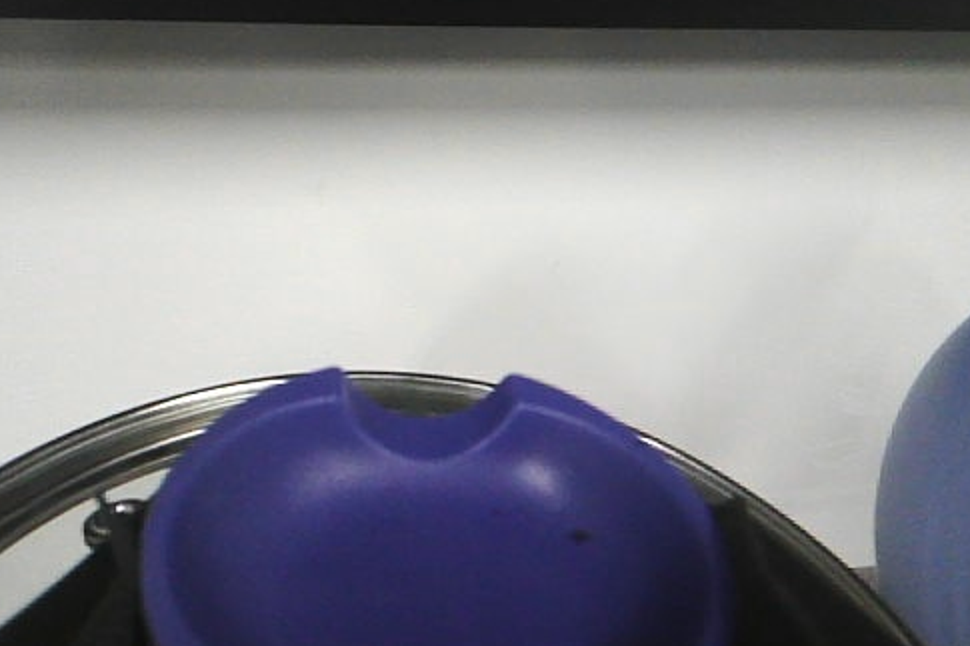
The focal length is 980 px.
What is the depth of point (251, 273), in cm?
40.2
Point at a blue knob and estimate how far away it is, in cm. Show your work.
Position in the image: (463, 607)
Edge pixels: (144, 579), (726, 598)
Span in pixels = √((726 − 144)² + (598 − 579)²) = 582 px
True span ≈ 6.0 cm
Depth = focal length × true span / span in pixels = 980 × 6.0 / 582 = 10.1 cm
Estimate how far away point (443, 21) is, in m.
0.32
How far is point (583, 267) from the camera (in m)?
0.43
